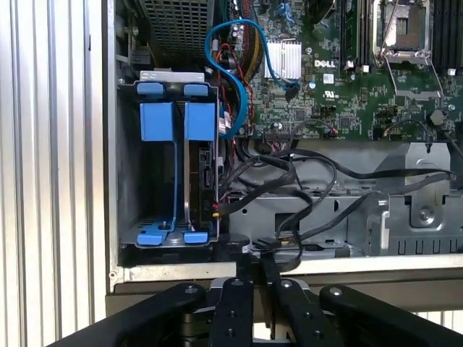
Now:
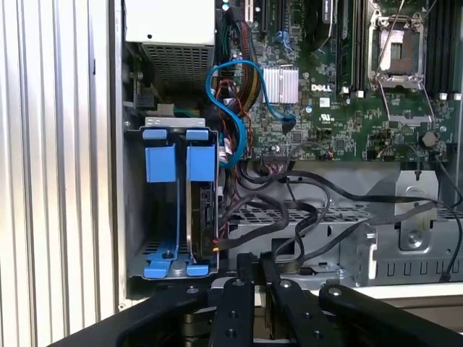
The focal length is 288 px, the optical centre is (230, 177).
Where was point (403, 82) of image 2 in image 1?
[409, 58]
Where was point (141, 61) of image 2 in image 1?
[136, 17]
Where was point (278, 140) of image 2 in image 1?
[280, 117]
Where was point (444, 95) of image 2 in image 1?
[452, 70]
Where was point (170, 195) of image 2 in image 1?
[168, 175]
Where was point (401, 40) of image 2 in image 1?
[406, 15]
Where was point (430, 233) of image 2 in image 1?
[443, 209]
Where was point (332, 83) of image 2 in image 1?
[336, 59]
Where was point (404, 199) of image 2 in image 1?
[415, 171]
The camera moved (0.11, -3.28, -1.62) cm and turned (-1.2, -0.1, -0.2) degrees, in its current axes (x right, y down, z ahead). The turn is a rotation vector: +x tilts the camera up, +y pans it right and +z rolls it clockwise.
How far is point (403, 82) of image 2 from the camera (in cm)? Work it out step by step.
Match in image 1: (409, 58)
Lens distortion: small
Corrected for the turn = (409, 58) rotated by (1.2, 0.1, 0.2) degrees = (412, 51)
Parallax in y = 51 - 82 = -31 px
Pixels from centre = 51 - 177 = -126 px
Depth = (focal length · move down - pixels from centre · move ahead) / parallax = (288 · (-3.28) - (-126) · (-1.62)) / (-31) = (-944.64 - 204.12) / (-31) = -1148.76 / (-31) = 37.1 cm
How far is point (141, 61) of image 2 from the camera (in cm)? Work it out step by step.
Match in image 1: (136, 17)
Lens distortion: small
Corrected for the turn = (136, 17) rotated by (1.2, 0.1, 0.2) degrees = (136, 9)
Parallax in y = 9 - 61 = -52 px
Pixels from centre = 9 - 177 = -168 px
Depth = (focal length · move down - pixels from centre · move ahead) / parallax = (288 · (-3.28) - (-168) · (-1.62)) / (-52) = (-944.64 - 272.16) / (-52) = -1216.8 / (-52) = 23.4 cm
